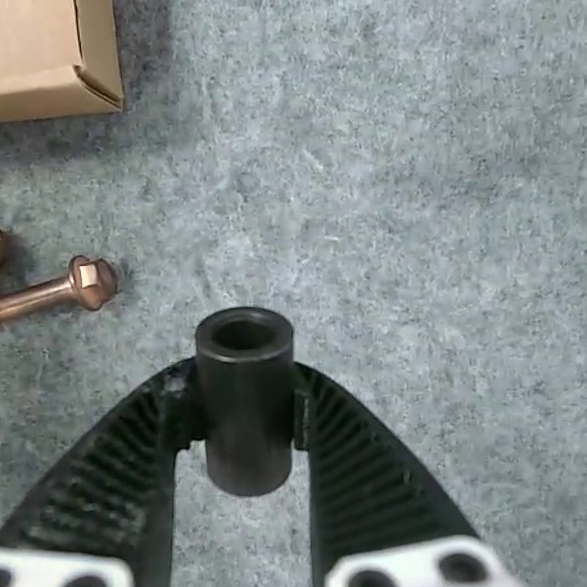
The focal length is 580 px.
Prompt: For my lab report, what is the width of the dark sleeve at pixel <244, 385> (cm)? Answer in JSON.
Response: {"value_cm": 1.8}

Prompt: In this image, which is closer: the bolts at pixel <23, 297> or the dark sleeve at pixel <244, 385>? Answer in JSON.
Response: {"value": "dark sleeve"}

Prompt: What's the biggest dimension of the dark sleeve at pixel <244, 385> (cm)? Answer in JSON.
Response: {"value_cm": 4.2}

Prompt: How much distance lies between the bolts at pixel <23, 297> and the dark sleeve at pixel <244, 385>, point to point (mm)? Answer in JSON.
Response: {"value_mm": 125}

